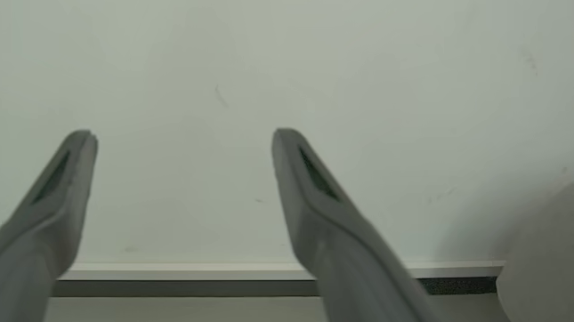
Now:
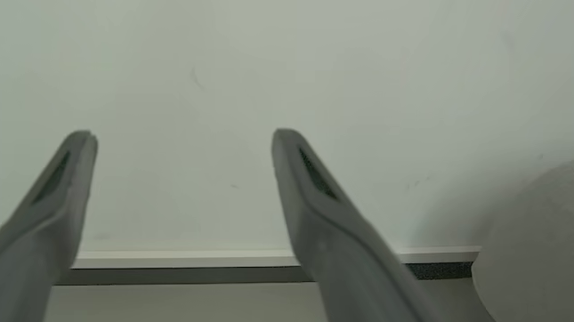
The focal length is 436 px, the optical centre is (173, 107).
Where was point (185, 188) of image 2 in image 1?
[208, 201]
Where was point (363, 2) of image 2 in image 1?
[380, 20]
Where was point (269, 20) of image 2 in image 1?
[288, 39]
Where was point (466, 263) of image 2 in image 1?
[491, 278]
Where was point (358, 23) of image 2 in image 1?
[375, 41]
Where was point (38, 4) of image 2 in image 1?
[69, 27]
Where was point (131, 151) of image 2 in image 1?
[156, 166]
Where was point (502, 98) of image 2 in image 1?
[522, 112]
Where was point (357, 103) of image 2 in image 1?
[376, 118]
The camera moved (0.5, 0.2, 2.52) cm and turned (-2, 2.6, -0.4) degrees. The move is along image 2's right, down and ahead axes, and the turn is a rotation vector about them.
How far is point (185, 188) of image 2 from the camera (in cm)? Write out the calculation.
Same point in image 1: (208, 201)
Lens distortion: small
Corrected for the turn = (208, 201) rotated by (2, -2.6, 0.4) degrees = (187, 185)
Shift in y = 185 − 188 = -3 px, too small to triangulate
Depth by eye ≈ 64.6 cm
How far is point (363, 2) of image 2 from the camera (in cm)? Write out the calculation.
Same point in image 1: (380, 20)
Lens distortion: small
Corrected for the turn = (380, 20) rotated by (2, -2.6, 0.4) degrees = (358, 7)
Shift in x = 358 − 363 = -5 px, too small to triangulate
Depth by eye ≈ 53.7 cm
